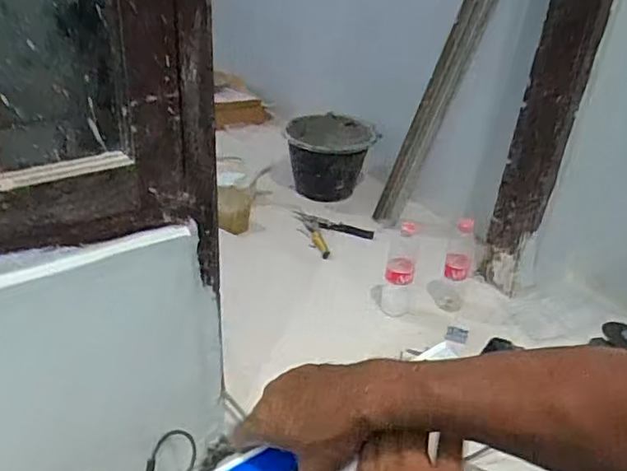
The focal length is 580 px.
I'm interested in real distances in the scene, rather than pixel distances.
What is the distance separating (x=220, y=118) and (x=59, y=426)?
1472mm

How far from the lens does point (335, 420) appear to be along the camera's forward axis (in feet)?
1.477

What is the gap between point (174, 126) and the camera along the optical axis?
67.0cm

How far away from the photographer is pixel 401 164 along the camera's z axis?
1557mm

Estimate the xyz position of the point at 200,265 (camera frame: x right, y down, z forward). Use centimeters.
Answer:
(-15.4, 4.1, 79.0)

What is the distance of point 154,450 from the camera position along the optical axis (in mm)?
880

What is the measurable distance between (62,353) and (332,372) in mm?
436

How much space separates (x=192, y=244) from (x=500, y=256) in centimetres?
85.2

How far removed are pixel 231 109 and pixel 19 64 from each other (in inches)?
62.46

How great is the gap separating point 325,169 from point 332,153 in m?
0.055

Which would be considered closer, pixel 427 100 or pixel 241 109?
pixel 427 100

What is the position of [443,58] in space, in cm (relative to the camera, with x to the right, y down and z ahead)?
(29.1, -39.6, 129.8)

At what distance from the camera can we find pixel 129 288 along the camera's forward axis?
0.757 metres

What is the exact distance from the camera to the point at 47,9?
0.555 metres

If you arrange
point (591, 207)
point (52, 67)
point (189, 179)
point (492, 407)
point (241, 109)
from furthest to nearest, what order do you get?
point (241, 109) → point (591, 207) → point (189, 179) → point (52, 67) → point (492, 407)

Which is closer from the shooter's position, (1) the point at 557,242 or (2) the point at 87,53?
(2) the point at 87,53

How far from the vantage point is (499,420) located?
41.9 centimetres

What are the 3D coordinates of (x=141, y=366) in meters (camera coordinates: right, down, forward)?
(-0.248, 0.189, 0.838)

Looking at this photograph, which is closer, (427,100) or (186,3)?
(186,3)

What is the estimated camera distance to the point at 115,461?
867 millimetres

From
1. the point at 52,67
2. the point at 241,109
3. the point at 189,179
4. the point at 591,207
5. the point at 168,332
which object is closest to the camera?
the point at 52,67

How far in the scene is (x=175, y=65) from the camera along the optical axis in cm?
63.0

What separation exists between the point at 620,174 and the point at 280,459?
3.594 feet
